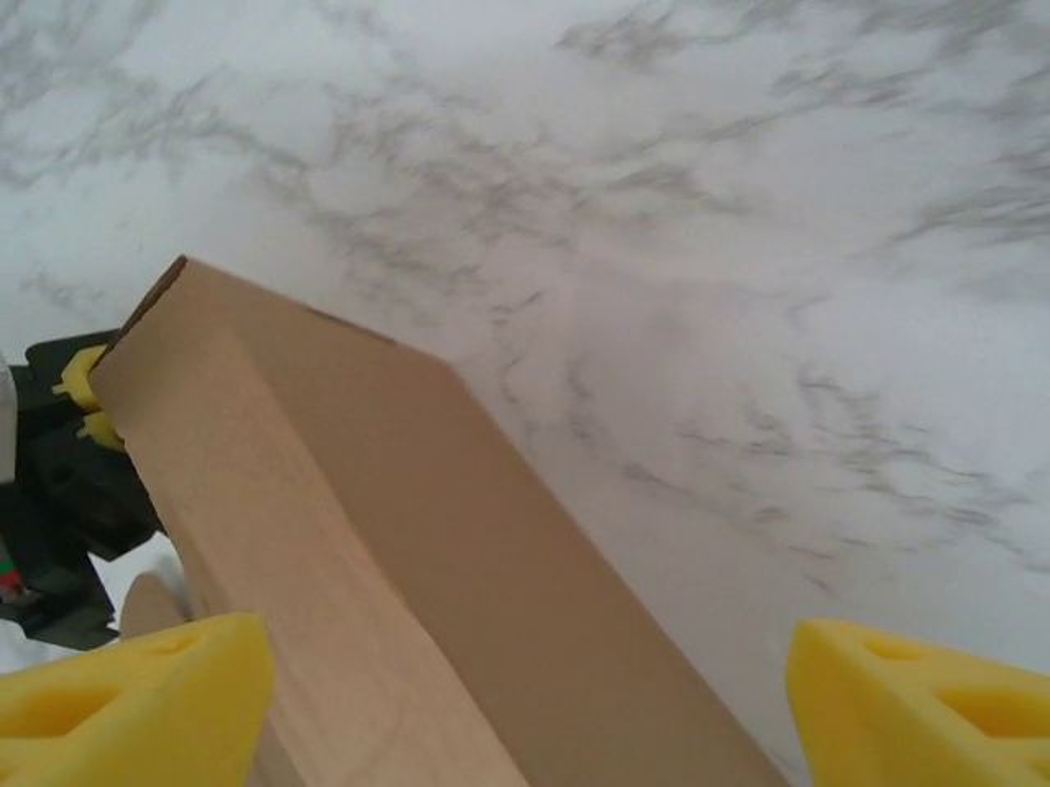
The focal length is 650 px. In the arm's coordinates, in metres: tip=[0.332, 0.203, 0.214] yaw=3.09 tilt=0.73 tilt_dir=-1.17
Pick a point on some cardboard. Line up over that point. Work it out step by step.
Cardboard: at (340, 495)
Where the gripper would land: (698, 576)
Error right in the picture ≈ -0.063 m
Error up in the picture ≈ 0.025 m
Picture right, in the arm's axes = (cos(yaw), sin(yaw)) = (cos(3.09), sin(3.09)) = (-0.999, 0.052)
Picture up, in the arm's axes = (-sin(yaw), cos(yaw)) = (-0.052, -0.999)
Move = error right × picture right + error up × picture up = -0.063 × (-0.999, 0.052) + 0.025 × (-0.052, -0.999) = (0.062, -0.028) m
New position = tip + move = (0.332, 0.203) + (0.062, -0.028) = (0.394, 0.175) m
Length of the move = √(0.062² + (-0.028)²) = 0.068 m
Lined up before the move (within 0.02 m)? 0.068 ≥ 0.02, so no
